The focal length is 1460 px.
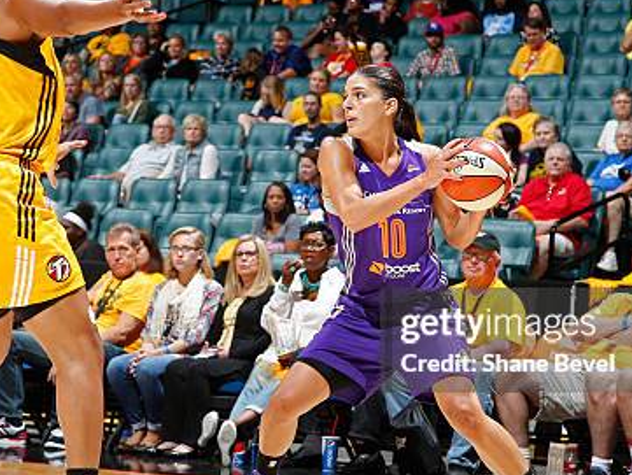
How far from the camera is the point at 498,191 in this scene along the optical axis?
16.3 feet

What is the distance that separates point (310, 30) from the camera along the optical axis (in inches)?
544

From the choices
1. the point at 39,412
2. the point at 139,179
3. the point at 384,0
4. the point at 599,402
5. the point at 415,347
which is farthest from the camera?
the point at 384,0

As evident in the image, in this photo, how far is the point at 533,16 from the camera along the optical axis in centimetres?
1176

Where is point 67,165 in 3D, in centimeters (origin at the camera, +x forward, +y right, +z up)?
(1231, -211, 61)

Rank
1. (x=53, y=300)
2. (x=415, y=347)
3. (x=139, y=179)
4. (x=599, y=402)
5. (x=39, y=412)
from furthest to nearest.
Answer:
(x=139, y=179), (x=39, y=412), (x=599, y=402), (x=415, y=347), (x=53, y=300)

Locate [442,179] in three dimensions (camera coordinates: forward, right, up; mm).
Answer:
(4610, 398, 182)

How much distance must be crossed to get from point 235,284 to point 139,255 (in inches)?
30.3

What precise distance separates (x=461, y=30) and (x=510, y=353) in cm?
628

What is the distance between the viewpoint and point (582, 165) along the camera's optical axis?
33.6 feet

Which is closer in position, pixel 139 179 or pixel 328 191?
pixel 328 191

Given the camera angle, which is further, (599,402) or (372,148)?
(599,402)

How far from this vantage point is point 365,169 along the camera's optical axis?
16.7 feet

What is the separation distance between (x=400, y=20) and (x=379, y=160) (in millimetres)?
8366

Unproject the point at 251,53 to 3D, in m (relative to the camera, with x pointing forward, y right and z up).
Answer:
(13.19, -0.59, 1.67)

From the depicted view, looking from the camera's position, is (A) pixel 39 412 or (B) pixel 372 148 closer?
(B) pixel 372 148

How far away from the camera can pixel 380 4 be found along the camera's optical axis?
45.4ft

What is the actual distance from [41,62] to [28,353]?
459 cm

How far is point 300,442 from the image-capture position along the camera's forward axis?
329 inches

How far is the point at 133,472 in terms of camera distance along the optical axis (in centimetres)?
710

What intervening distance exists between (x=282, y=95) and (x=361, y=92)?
736 cm

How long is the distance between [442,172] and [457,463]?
10.6ft

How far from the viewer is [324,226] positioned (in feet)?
26.7
